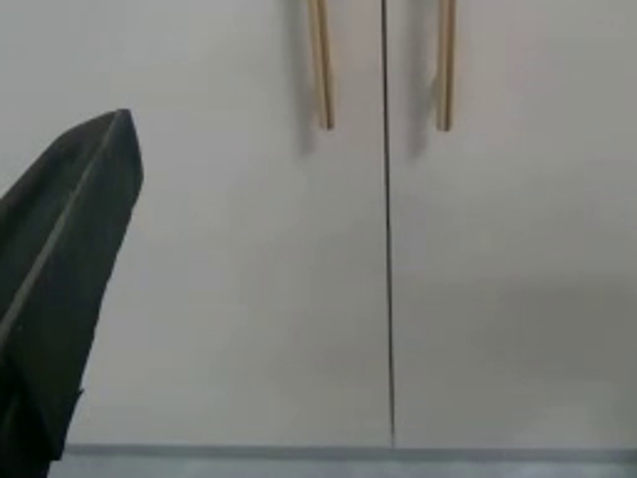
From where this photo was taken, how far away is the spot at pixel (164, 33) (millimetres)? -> The depth is 525 millimetres.
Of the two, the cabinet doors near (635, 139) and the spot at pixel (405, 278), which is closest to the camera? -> the cabinet doors near (635, 139)
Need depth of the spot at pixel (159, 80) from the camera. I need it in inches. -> The depth is 21.8 inches.
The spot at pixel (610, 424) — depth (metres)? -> Somewhere near 0.828 metres.
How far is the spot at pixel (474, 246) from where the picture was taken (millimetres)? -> Its depth is about 651 millimetres.
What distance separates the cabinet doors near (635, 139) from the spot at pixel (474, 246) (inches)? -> Roughly 6.1 inches in a straight line.
